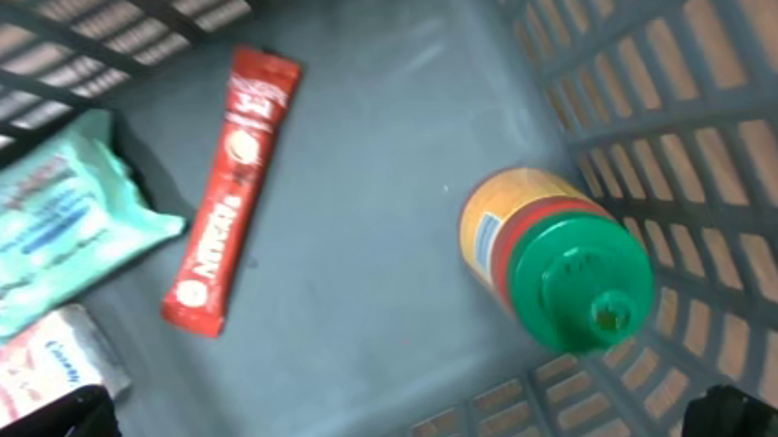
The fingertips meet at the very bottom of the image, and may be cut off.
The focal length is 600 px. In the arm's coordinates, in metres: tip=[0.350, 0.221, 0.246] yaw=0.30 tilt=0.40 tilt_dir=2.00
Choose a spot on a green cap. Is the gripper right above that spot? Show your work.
Green cap: pixel (579, 266)
Spot straight below the gripper: (430, 244)
Gap right in the image ≈ 0.044 m
Gap up in the image ≈ 0.014 m (measured parallel to the ground, though from here the point appears below the landing spot)
Image right, in the arm's axes = (cos(yaw), sin(yaw)) = (cos(0.30), sin(0.30)) = (0.955, 0.296)
Image up, in the arm's axes = (-sin(yaw), cos(yaw)) = (-0.296, 0.955)
Move = gap right × image right + gap up × image up = 0.044 × (0.955, 0.296) + 0.014 × (-0.296, 0.955) = (0.038, 0.026) m
New position = tip + move = (0.350, 0.221) + (0.038, 0.026) = (0.388, 0.247) m
Distance to move = √(0.038² + 0.026²) = 0.046 m
Lined up (within 0.02 m)? 0.046 ≥ 0.02, so no
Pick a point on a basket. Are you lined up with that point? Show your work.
Basket: pixel (690, 37)
Spot straight below the gripper: (430, 244)
Gap right in the image ≈ 0.073 m
Gap up in the image ≈ 0.078 m
Image right, in the arm's axes = (cos(yaw), sin(yaw)) = (cos(0.30), sin(0.30)) = (0.955, 0.296)
Image up, in the arm's axes = (-sin(yaw), cos(yaw)) = (-0.296, 0.955)
Move = gap right × image right + gap up × image up = 0.073 × (0.955, 0.296) + 0.078 × (-0.296, 0.955) = (0.047, 0.096) m
New position = tip + move = (0.350, 0.221) + (0.047, 0.096) = (0.397, 0.317) m
Distance to move = √(0.047² + 0.096²) = 0.107 m
Lined up (within 0.02 m)? 0.107 ≥ 0.02, so no
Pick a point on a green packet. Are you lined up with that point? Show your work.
Green packet: pixel (43, 229)
Spot straight below the gripper: (430, 244)
Gap right in the image ≈ -0.202 m
Gap up in the image ≈ 0.007 m
Image right, in the arm's axes = (cos(yaw), sin(yaw)) = (cos(0.30), sin(0.30)) = (0.955, 0.296)
Image up, in the arm's axes = (-sin(yaw), cos(yaw)) = (-0.296, 0.955)
Move = gap right × image right + gap up × image up = -0.202 × (0.955, 0.296) + 0.007 × (-0.296, 0.955) = (-0.195, -0.053) m
New position = tip + move = (0.350, 0.221) + (-0.195, -0.053) = (0.155, 0.168) m
Distance to move = √((-0.195)² + (-0.053)²) = 0.202 m
Lined up (within 0.02 m)? 0.202 ≥ 0.02, so no
